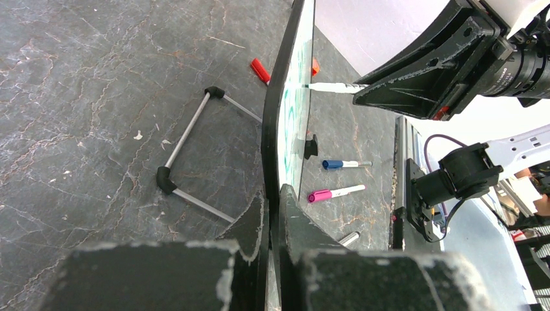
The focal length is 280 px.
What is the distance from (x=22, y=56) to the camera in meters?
0.225

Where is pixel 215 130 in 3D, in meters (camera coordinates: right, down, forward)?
(-0.073, -0.030, 0.318)

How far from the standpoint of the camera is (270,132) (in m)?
0.101

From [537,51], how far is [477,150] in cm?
28.0

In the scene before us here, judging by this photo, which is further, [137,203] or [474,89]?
[474,89]

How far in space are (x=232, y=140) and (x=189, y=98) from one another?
0.221 feet

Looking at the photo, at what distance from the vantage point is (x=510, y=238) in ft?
3.028

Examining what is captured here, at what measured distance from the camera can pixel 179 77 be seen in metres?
0.324

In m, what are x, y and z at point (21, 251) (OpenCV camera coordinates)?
(-0.158, 0.058, 0.170)

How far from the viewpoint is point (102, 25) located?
28.9 centimetres

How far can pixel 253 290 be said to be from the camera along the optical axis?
5.1 cm

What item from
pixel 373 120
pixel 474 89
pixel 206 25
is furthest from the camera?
pixel 373 120

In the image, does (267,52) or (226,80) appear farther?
(267,52)

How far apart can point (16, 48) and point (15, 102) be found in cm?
5.3

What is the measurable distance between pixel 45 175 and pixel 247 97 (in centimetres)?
24.4

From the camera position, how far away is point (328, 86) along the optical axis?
28.7 centimetres

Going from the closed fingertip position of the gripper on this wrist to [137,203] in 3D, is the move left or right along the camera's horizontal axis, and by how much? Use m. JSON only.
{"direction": "left", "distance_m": 0.113}

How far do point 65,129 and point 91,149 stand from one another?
2.4 centimetres

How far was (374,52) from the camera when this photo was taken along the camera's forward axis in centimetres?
73.4

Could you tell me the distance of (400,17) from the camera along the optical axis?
2.191ft

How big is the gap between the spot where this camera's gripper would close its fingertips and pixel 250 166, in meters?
0.181

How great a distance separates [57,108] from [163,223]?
12.4cm

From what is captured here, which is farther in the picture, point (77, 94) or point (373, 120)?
point (373, 120)

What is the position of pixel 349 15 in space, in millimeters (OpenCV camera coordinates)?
(174, -354, 698)

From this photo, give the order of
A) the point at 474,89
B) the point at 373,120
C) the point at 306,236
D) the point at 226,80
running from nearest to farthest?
the point at 306,236, the point at 474,89, the point at 226,80, the point at 373,120

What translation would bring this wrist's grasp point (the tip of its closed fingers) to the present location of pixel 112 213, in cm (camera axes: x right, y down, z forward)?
(-12.5, 2.5, 6.2)

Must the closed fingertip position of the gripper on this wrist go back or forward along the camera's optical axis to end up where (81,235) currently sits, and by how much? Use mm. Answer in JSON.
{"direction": "forward", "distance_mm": 43}
